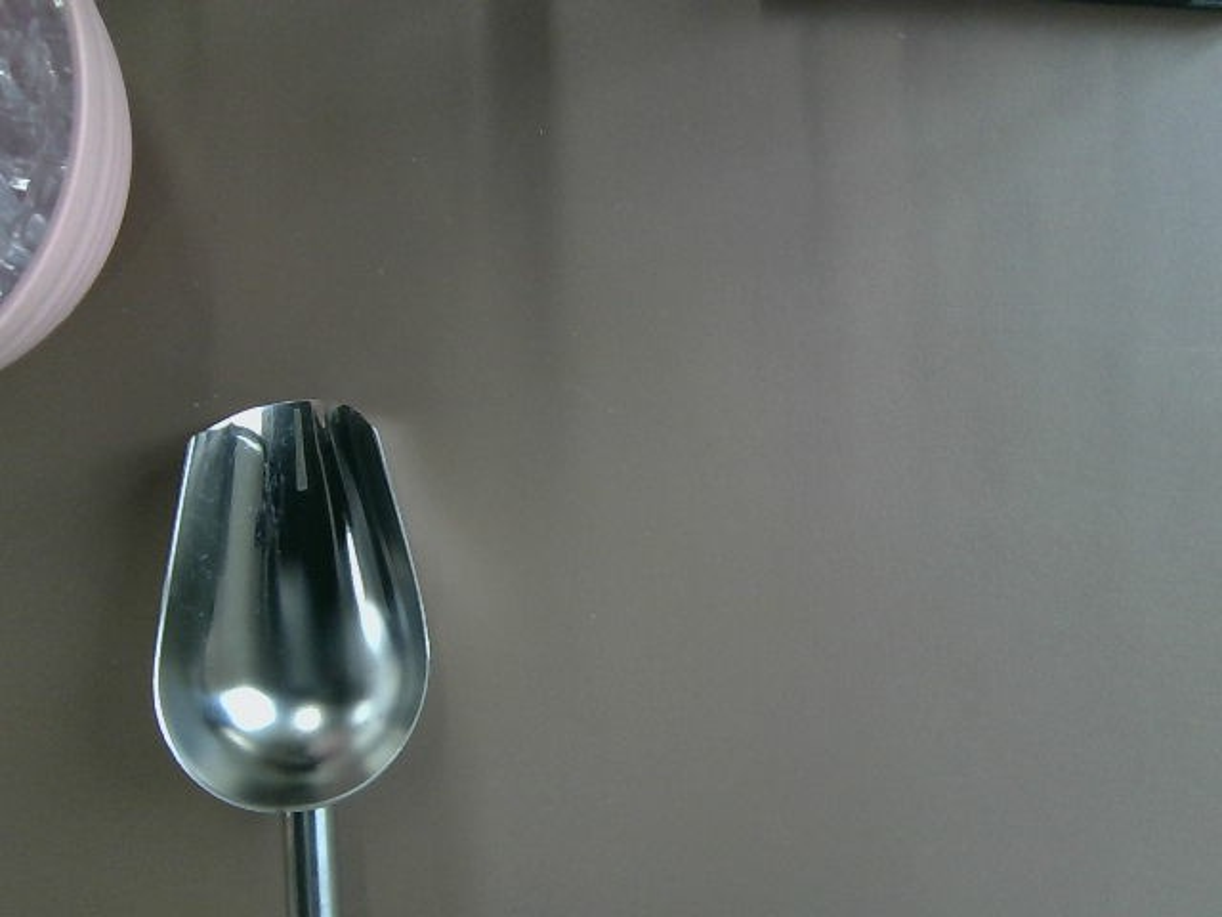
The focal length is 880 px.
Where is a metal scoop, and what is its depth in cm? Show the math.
Location: (291, 673)
Endpoints: (273, 811), (324, 405)
Apparent size = sqrt((324 - 273)**2 + (811 - 405)**2) = 409 px
Physical size ~ 15.2 cm
Distance from the camera = focal length * physical size / apparent size = 880 * 15.2 / 409 = 32.7 cm
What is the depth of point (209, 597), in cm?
33.3
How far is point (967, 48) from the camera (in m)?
0.37
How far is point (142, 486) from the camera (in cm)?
35.5
